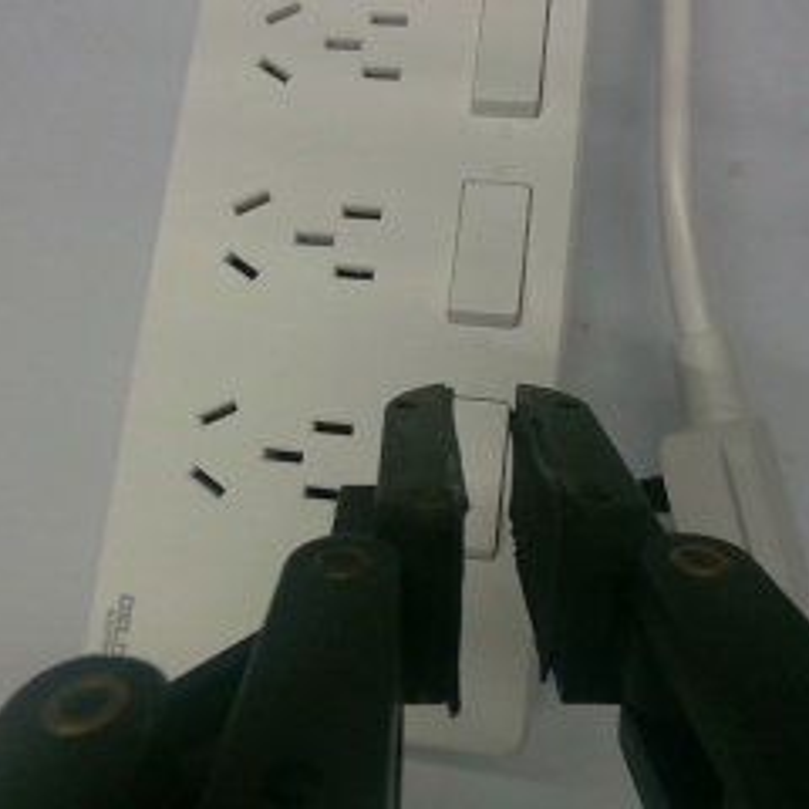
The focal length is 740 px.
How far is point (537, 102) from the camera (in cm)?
14.7
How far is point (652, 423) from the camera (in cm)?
16.1
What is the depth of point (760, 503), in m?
0.122
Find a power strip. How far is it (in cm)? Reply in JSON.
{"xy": [365, 244], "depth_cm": 14.7}
